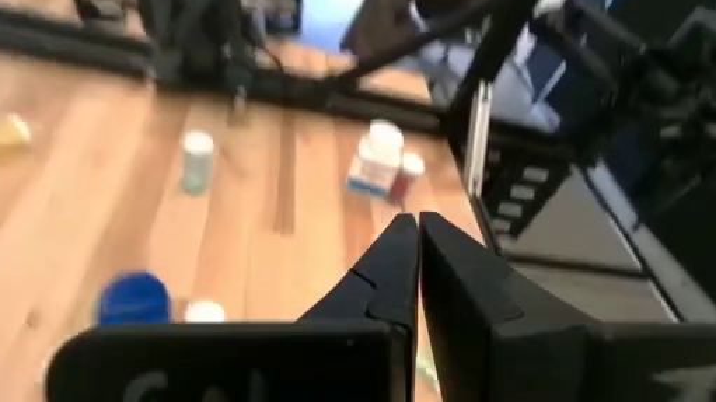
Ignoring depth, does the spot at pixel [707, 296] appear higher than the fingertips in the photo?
no
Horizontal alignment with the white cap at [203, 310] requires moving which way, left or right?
left
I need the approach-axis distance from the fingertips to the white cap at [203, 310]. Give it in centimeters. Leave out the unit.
15.6
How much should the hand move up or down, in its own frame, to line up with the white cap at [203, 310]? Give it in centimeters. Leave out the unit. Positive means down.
15.0
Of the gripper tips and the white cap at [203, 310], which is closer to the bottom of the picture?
the white cap at [203, 310]
